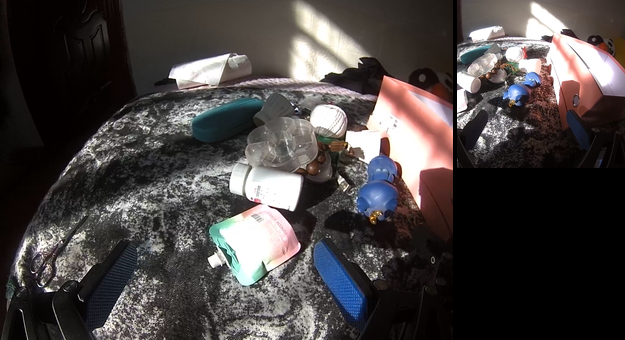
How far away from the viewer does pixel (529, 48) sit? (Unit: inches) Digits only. 17.9
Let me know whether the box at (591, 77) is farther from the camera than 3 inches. Yes
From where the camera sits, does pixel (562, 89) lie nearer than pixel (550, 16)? Yes
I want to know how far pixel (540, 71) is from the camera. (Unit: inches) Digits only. 13.2
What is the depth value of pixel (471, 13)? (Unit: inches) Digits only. 18.2
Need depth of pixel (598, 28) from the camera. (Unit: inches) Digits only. 23.9
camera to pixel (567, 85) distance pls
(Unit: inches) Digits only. 8.1
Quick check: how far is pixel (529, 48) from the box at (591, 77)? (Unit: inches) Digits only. 15.3
